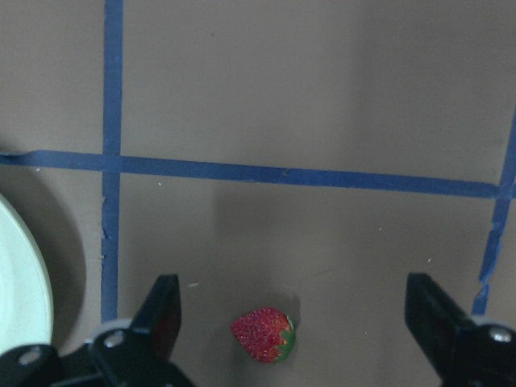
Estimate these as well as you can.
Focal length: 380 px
Prompt: Confirm or deny: the strawberry is wider than 20 millimeters. (yes/no)
Response: yes

Prompt: What's the length of the vector from the plate at column 26, row 290 to the strawberry at column 264, row 330? Use mm.
Response: 138 millimeters

Prompt: How far is the plate from where the picture was taken? Use mm.
Response: 211 millimeters

Prompt: What is the distance between the camera and the strawberry? Use mm.
Response: 231 millimeters

